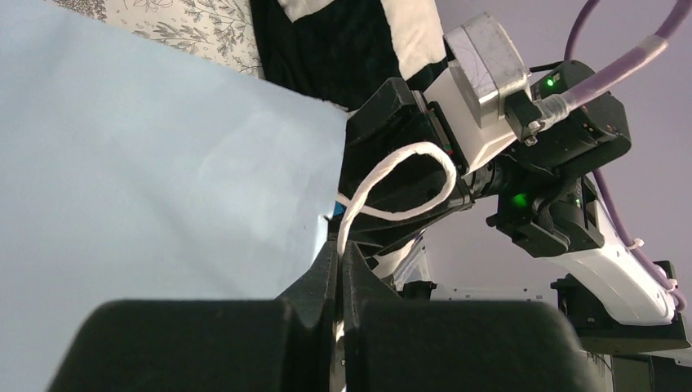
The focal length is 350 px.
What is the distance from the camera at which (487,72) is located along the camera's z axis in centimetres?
15.8

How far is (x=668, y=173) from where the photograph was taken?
63.8cm

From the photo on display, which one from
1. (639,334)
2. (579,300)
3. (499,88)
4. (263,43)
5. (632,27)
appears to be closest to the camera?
(499,88)

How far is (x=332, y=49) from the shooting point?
49.3cm

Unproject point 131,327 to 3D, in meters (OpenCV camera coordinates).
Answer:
(-0.020, 0.012, 0.033)

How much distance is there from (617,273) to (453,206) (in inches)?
9.77

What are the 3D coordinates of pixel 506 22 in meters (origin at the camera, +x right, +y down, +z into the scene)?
(0.321, -0.359, 0.703)

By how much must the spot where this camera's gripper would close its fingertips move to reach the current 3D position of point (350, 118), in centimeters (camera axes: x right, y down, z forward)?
(0.4, -7.2, 7.8)

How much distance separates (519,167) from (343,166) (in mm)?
135

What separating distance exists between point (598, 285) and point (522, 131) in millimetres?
285

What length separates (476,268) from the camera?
3.026 ft

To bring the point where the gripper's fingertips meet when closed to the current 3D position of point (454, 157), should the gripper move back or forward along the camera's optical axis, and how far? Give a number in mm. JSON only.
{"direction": "forward", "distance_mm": 58}

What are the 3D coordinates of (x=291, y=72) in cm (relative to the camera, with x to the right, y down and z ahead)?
(-8.1, -18.4, 50.5)

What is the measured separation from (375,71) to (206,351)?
51.4 cm

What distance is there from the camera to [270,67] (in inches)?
19.88

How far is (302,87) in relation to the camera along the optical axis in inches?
20.48

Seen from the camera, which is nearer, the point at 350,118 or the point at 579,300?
the point at 350,118

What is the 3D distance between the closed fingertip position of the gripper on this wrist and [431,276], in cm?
90.2

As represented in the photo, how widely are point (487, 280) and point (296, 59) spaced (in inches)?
28.93

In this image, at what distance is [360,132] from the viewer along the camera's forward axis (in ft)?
0.724

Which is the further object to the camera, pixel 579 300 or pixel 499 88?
pixel 579 300

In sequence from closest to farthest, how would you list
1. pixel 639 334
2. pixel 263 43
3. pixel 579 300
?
pixel 639 334 → pixel 579 300 → pixel 263 43

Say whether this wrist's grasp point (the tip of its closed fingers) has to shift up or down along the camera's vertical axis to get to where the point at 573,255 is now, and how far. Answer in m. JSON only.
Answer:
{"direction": "down", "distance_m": 0.032}

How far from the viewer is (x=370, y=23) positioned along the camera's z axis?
47.8 centimetres

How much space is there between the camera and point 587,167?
23.9cm

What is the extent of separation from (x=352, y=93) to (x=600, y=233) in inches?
14.15
